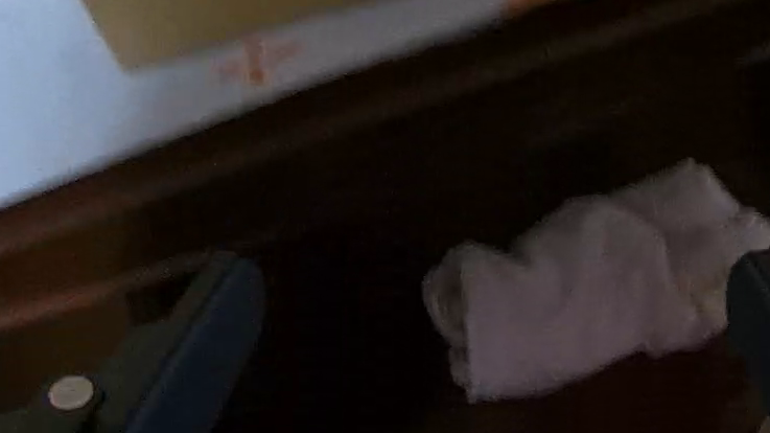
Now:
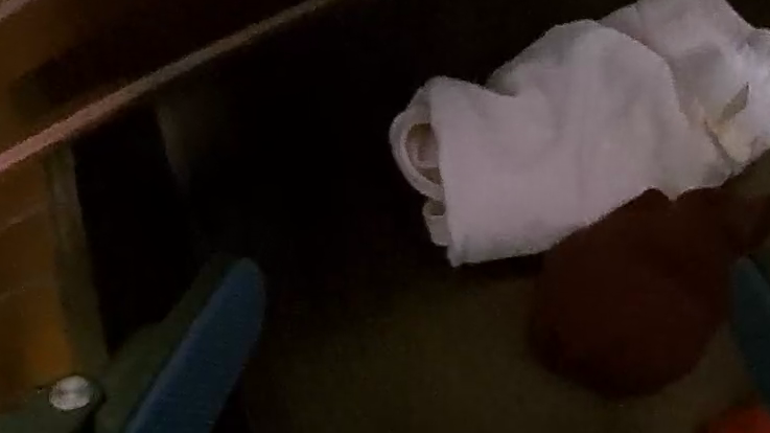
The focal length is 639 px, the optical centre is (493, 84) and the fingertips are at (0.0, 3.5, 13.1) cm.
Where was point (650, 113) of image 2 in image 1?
[645, 282]
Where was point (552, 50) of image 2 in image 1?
[565, 222]
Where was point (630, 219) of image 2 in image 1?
[621, 372]
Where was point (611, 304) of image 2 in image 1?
out of view
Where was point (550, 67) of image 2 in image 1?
[562, 237]
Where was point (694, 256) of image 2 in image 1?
[675, 404]
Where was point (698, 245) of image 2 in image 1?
[678, 395]
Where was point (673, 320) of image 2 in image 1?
out of view
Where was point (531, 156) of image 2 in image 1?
[542, 313]
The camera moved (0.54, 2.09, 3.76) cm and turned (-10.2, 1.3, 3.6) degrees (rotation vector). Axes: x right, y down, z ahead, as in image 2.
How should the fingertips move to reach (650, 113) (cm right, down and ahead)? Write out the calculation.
Match in image 1: (645, 282)
Lens distortion: too large to triangulate
Depth by eye ≈ 20.2 cm
Right of the camera = (x - centre x) × depth / focal length = (650 - 493) × 20.2 / 639 = 5.0 cm
Down from the camera = (y - centre y) × depth / focal length = (113 - 84) × 20.2 / 639 = 0.9 cm
Offset = (right, down, depth) - fingertips = (5.0, 0.9, 20.2) - (0.0, 3.5, 13.1) = (5.0, -2.6, 7.1) cm
Would closing now pinch that exact spot? no
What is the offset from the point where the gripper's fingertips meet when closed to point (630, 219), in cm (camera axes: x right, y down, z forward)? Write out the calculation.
Match in image 1: (621, 372)
Lens distortion: too large to triangulate
Depth by eye ≈ 19.2 cm
Right of the camera ≈ 4.3 cm
Down from the camera ≈ 4.2 cm
Offset = (right, down, depth) - fingertips = (4.3, 4.2, 19.2) - (0.0, 3.5, 13.1) = (4.3, 0.7, 6.1) cm
Would closing now pinch that exact spot? no
